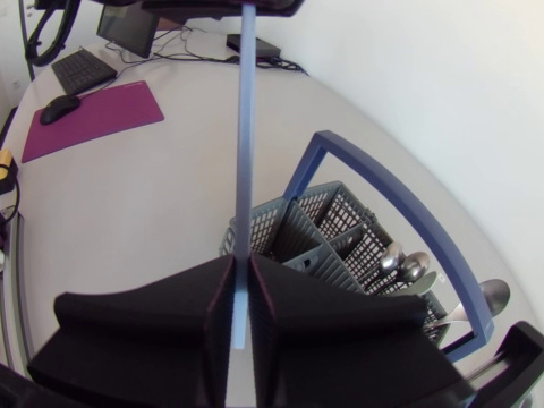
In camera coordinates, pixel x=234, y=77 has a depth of 723 mm.
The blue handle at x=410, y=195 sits 156 mm from the camera.
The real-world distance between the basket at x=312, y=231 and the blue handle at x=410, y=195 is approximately 118 mm.
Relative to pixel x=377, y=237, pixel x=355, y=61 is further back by 415 mm.
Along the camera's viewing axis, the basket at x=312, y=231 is 256 mm out.
